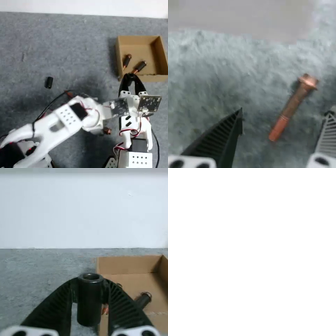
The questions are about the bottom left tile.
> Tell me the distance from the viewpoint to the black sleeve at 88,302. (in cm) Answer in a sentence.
The range from the camera to the black sleeve at 88,302 is 11.4 cm.
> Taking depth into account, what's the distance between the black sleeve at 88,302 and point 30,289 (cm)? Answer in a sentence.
The Euclidean distance from the black sleeve at 88,302 to point 30,289 measures 24.3 cm.
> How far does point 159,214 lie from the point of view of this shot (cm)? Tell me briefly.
The distance from the camera to point 159,214 is 42.5 cm.
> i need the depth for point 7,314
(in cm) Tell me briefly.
The scene depth at point 7,314 is 27.7 cm.
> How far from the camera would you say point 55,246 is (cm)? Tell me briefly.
The camera is separated from point 55,246 by 49.5 cm.
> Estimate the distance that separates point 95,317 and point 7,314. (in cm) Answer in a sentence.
The vector from point 95,317 to point 7,314 has a length of 21.5 cm.
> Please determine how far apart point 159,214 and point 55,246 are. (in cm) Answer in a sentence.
Measured point to point, point 159,214 and point 55,246 are 31.8 cm apart.
